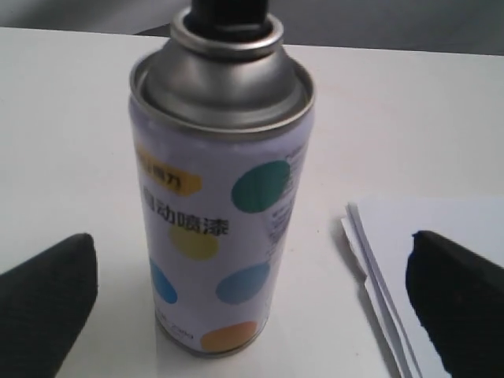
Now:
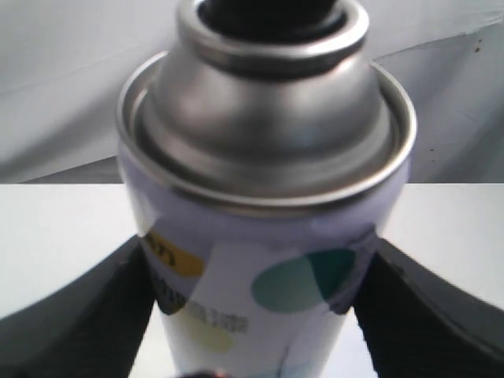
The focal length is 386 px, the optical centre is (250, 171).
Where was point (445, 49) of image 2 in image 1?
out of view
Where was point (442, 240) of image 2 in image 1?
out of view
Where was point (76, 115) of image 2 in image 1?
out of view
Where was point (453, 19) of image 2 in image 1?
out of view
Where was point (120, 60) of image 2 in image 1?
out of view
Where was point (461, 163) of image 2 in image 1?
out of view
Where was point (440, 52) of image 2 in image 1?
out of view
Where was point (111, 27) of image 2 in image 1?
out of view
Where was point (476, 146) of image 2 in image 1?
out of view
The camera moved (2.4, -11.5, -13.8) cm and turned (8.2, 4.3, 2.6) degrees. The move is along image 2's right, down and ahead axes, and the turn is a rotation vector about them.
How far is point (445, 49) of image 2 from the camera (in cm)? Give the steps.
Same point in image 1: out of view, so can't triangulate
Estimated depth ≈ 79.8 cm
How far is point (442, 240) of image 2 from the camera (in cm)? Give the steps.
Same point in image 1: out of view, so can't triangulate
Estimated depth ≈ 56.0 cm
